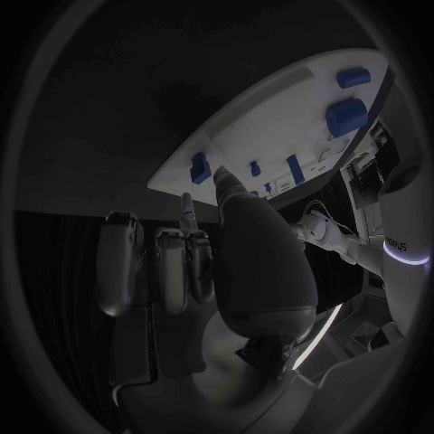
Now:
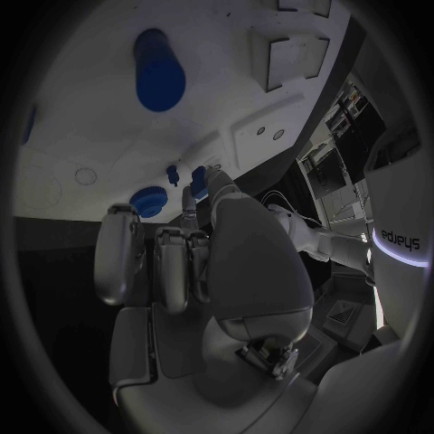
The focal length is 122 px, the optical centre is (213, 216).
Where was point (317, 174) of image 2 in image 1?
[359, 183]
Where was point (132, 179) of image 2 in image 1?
[250, 188]
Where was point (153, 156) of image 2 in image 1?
[265, 180]
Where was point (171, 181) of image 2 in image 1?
[268, 191]
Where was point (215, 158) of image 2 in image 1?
[288, 181]
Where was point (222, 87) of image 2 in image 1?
[301, 158]
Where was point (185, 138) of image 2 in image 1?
[280, 174]
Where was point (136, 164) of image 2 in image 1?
[257, 182]
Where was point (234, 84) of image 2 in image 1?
[305, 156]
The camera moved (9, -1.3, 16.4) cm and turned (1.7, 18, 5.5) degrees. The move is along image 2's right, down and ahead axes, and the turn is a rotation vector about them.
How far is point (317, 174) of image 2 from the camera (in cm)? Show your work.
Match in image 1: (359, 183)
Lens distortion: too large to triangulate
Depth by eye ~ 124.0 cm
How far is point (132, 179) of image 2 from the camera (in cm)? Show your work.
Match in image 1: (250, 188)
Lens distortion: too large to triangulate
Depth by eye ~ 12.5 cm
